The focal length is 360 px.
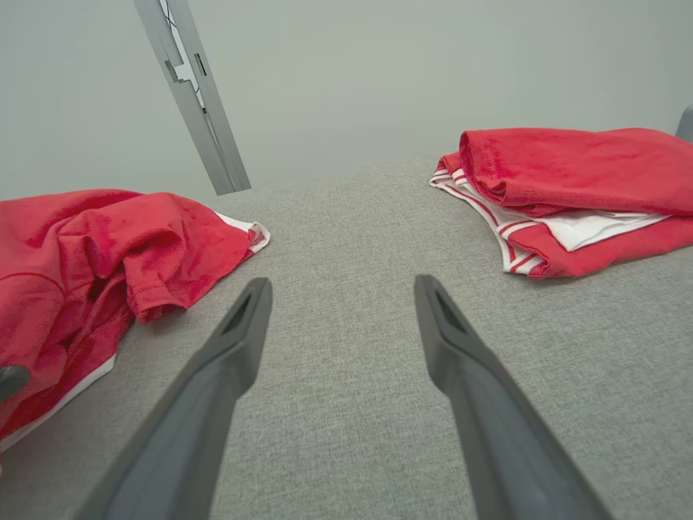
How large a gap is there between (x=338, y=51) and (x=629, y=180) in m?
0.515

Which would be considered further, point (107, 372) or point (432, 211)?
point (432, 211)

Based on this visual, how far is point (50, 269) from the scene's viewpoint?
18.6cm

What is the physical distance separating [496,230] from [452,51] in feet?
1.709

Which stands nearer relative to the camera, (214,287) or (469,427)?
(469,427)

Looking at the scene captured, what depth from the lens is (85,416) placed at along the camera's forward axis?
0.647ft

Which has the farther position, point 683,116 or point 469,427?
point 683,116

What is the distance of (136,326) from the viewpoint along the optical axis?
0.810ft

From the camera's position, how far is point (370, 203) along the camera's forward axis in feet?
1.111

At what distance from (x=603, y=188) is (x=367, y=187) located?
0.199 m

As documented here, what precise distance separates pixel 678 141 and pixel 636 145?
5.6cm

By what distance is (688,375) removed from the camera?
0.173 meters

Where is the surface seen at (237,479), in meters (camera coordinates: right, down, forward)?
(-0.051, 0.103, 0.164)

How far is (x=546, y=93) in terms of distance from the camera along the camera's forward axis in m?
0.701

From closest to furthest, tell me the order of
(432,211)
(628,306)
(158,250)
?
(628,306), (158,250), (432,211)

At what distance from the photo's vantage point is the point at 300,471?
16.3 centimetres

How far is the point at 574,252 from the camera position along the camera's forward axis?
231 mm

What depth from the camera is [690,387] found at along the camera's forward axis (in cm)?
16.9

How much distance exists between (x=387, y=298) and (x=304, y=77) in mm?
542

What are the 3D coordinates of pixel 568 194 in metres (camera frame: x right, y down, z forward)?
(0.149, -0.044, 0.244)

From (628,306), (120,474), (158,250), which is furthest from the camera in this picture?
(158,250)

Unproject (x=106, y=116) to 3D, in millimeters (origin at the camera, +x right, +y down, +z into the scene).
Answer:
(-442, -264, 626)

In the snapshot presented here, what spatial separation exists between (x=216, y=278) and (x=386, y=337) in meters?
0.140
